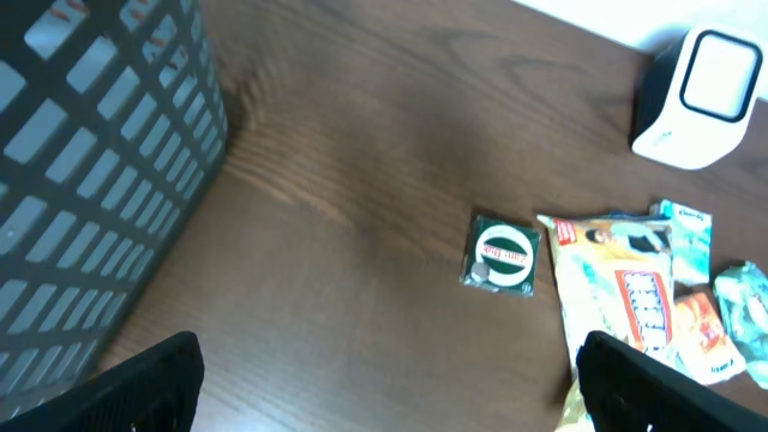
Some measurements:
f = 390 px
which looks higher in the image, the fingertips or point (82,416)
The fingertips
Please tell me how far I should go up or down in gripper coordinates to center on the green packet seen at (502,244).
Down by 11 cm
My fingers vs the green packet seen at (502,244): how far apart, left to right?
Right by 11 cm
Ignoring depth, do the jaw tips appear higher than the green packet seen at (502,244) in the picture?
No
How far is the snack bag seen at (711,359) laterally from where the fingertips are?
Right by 29 cm
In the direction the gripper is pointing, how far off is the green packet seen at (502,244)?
Roughly 24 cm
